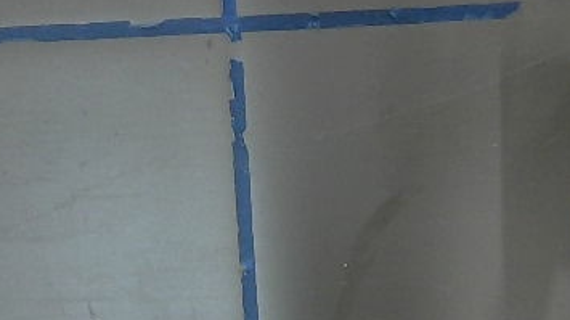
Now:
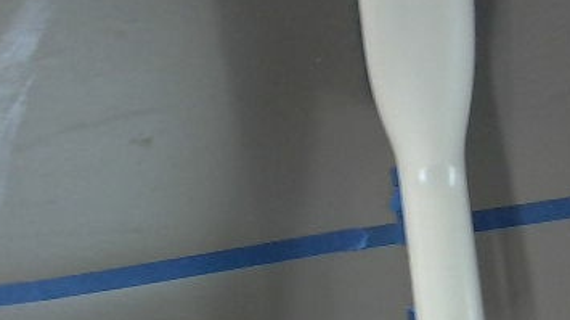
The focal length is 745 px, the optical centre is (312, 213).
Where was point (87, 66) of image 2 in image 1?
[420, 239]
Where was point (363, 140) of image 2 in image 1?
out of view
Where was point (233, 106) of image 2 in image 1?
[504, 271]
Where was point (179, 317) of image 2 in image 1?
out of view
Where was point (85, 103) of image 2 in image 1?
[414, 261]
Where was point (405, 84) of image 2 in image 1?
out of view
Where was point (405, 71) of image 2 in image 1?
out of view
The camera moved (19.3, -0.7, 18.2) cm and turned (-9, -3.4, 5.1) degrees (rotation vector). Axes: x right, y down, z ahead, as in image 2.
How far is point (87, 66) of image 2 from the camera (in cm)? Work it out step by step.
In image 1: (420, 239)
Lens distortion: small
With the camera's turn undone = (420, 239) rotated by (9, 3.4, -5.1) degrees = (463, 109)
Disparity in x = 463 - 87 = 376 px
Pixels from centre = 463 - 312 = 151 px
Depth = (focal length · move right - pixels from centre · move ahead) / disparity = (745 · 19.3 - 151 · 18.2) / 376 = (14378.5 - 2748.2) / 376 = 11630.3 / 376 = 30.9 cm
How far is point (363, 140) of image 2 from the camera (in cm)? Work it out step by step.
In image 1: out of view, so can't triangulate
Depth by eye ≈ 31.8 cm
